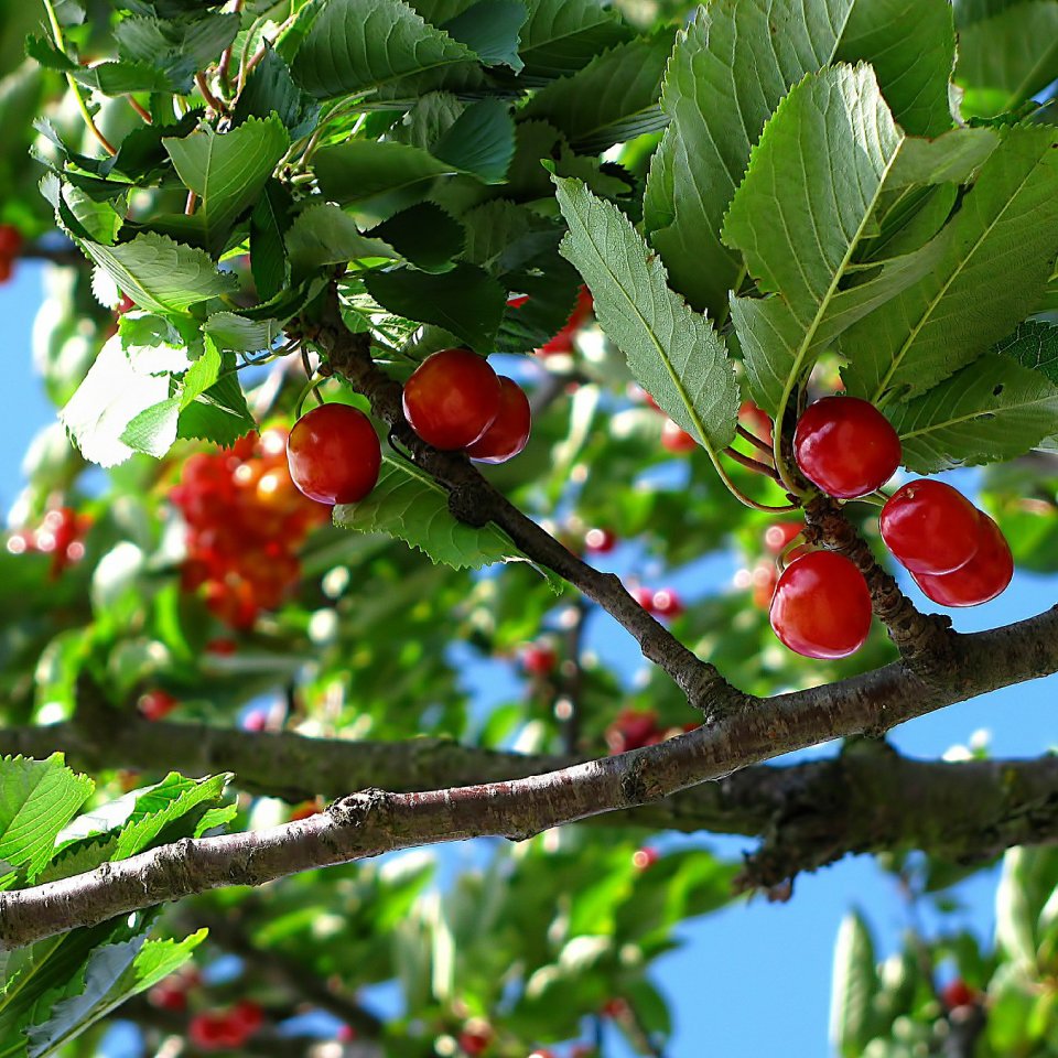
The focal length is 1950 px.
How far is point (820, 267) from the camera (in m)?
0.364
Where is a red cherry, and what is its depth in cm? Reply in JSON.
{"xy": [821, 606], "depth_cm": 37.8}
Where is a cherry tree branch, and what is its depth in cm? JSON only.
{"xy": [519, 525], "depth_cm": 41.9}
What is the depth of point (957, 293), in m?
0.375
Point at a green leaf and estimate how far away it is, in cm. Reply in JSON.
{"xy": [809, 224], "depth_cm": 35.9}
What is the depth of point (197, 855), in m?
0.376
